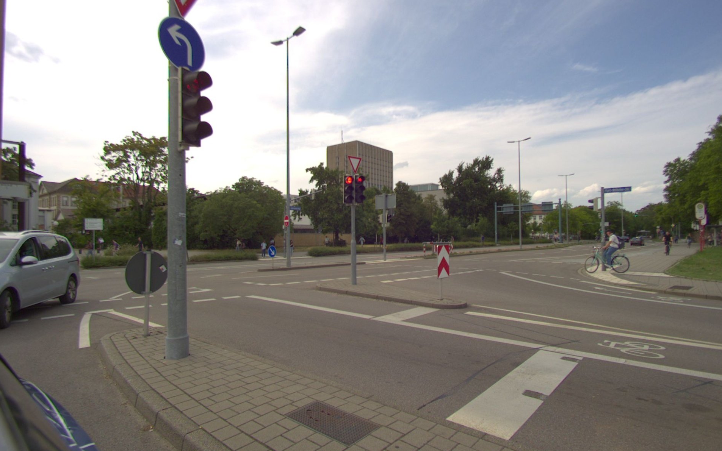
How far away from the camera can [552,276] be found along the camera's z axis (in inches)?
581

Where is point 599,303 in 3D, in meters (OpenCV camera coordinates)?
(5.84, 1.85, 9.35)

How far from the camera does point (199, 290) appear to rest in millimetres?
11080

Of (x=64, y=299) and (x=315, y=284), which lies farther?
(x=315, y=284)

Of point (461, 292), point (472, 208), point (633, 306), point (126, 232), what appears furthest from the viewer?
point (472, 208)

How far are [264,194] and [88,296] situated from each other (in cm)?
2932

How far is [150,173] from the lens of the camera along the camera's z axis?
5497cm

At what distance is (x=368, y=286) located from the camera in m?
10.7

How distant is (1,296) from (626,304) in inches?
502

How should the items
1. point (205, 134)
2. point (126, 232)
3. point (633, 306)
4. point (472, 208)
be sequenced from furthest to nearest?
1. point (472, 208)
2. point (126, 232)
3. point (633, 306)
4. point (205, 134)

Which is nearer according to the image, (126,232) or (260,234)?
(260,234)

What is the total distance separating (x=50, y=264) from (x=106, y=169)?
53787 millimetres

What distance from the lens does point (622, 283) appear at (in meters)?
13.2

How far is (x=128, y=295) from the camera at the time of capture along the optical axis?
33.5ft

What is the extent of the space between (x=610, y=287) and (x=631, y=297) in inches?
88.6

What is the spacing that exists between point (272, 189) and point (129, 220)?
27.4 m

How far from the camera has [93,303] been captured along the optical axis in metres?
8.78

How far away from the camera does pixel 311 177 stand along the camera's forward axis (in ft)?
181

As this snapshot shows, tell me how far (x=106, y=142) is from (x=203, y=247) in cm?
2296

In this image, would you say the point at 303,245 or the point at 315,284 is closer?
the point at 315,284

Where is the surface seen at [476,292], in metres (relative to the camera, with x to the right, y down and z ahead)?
(3.25, 1.85, 10.73)

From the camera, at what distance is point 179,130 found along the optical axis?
13.5ft

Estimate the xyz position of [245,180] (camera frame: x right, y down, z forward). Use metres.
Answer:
(-12.76, -4.82, 41.49)
